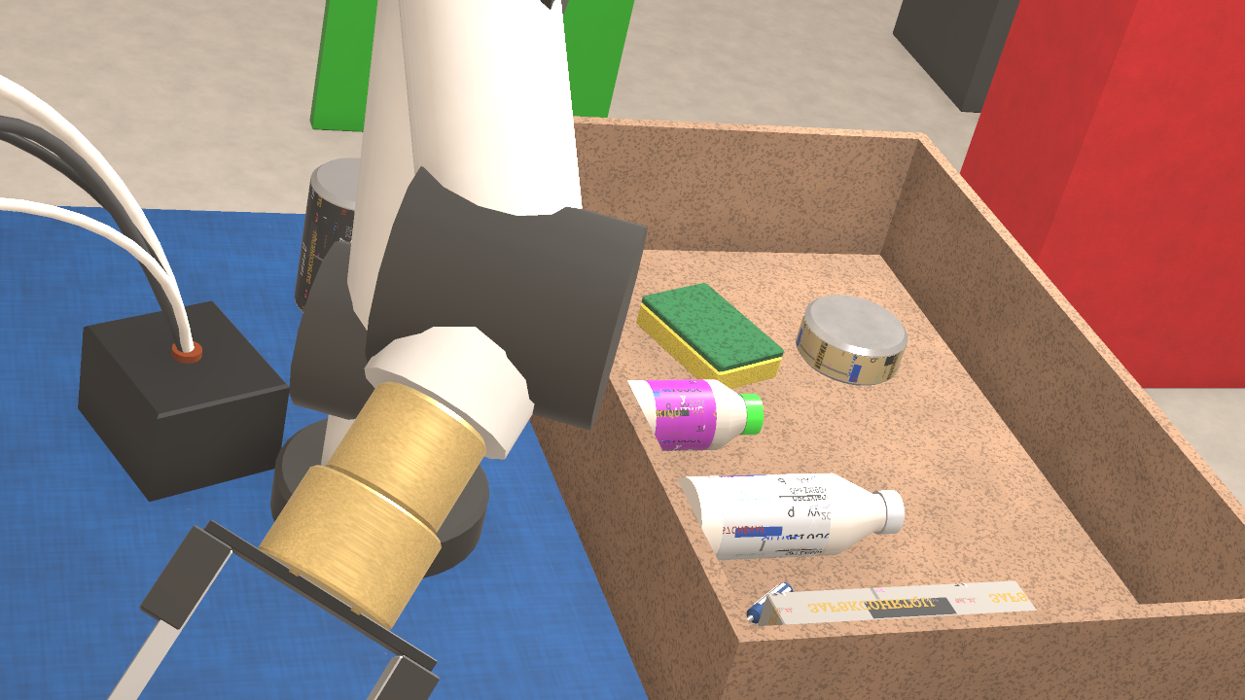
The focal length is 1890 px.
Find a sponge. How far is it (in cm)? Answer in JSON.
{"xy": [709, 335], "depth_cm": 145.2}
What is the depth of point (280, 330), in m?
1.390
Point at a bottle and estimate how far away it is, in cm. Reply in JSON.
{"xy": [788, 513], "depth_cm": 125.0}
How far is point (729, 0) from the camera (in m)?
4.643
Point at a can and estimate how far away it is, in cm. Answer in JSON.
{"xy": [851, 339], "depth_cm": 147.6}
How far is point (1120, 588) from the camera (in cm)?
133.9
